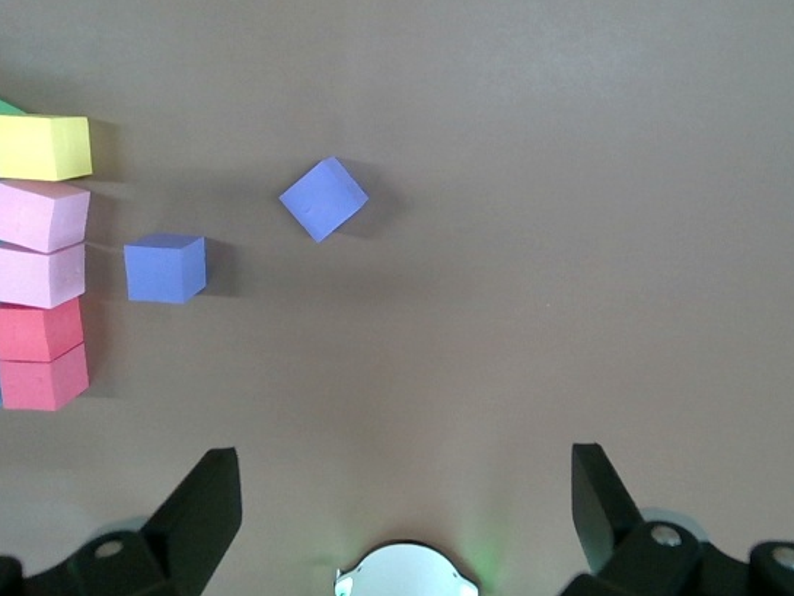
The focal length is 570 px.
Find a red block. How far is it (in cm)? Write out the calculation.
Location: (29, 334)
Edge pixels: (34, 307), (40, 361)
Apparent size = √((40 − 34)² + (361 − 307)²) = 54 px
True size ≈ 6.2 cm
Distance = focal length × true size ÷ apparent size = 570 × 6.2 ÷ 54 = 65.4 cm
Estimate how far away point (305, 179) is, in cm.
56.1
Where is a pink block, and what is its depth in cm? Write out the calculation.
Location: (37, 214)
Edge pixels: (36, 249), (42, 180)
Apparent size = √((42 − 36)² + (249 − 180)²) = 69 px
True size ≈ 7.2 cm
Distance = focal length × true size ÷ apparent size = 570 × 7.2 ÷ 69 = 59.5 cm
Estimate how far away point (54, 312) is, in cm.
62.2
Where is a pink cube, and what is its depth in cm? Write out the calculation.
Location: (29, 277)
Edge pixels: (37, 253), (38, 306)
Apparent size = √((38 − 37)² + (306 − 253)²) = 53 px
True size ≈ 5.8 cm
Distance = focal length × true size ÷ apparent size = 570 × 5.8 ÷ 53 = 62.4 cm
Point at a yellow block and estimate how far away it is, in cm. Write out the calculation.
Location: (37, 146)
Edge pixels: (40, 115), (40, 179)
Apparent size = 179 − 115 = 64 px
True size ≈ 6.4 cm
Distance = focal length × true size ÷ apparent size = 570 × 6.4 ÷ 64 = 57.0 cm
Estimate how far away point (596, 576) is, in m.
0.090
